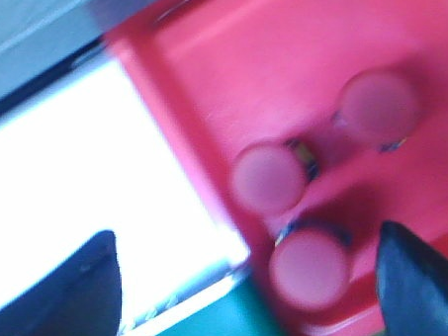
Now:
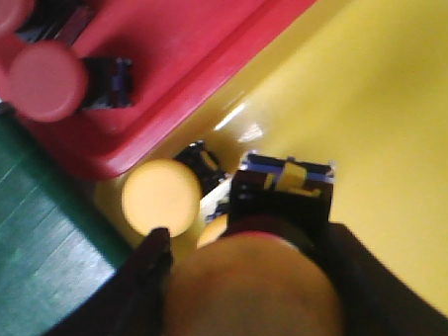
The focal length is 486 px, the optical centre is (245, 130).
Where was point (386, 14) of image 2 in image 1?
out of view
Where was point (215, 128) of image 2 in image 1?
hidden
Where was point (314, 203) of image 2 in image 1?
moved
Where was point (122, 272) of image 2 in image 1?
on the gripper
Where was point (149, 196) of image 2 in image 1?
out of view
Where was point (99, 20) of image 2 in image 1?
[321, 183]
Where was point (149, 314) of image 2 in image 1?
on the gripper
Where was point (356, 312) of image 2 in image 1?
on the gripper
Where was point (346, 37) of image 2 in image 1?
out of view
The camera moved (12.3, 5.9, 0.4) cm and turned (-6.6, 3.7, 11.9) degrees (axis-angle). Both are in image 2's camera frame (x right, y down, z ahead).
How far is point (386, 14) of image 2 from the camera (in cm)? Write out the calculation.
In image 1: out of view, so can't triangulate
Depth by eye ≈ 28.8 cm
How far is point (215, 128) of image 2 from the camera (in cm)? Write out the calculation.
In image 1: hidden, so can't triangulate
Depth by eye ≈ 30.4 cm
